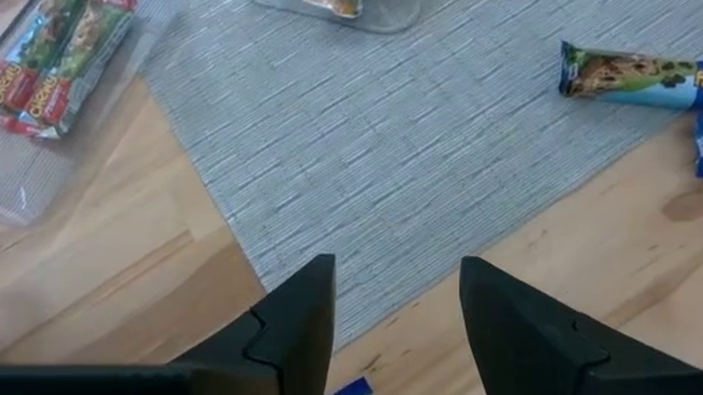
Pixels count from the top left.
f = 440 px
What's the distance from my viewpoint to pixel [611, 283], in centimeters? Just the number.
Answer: 25.3
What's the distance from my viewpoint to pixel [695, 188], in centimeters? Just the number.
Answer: 26.3
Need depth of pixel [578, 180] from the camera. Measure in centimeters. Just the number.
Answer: 27.4
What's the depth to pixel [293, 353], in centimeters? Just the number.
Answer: 6.4
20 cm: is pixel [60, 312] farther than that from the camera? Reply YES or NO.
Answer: YES
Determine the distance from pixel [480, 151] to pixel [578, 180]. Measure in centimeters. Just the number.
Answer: 6.4
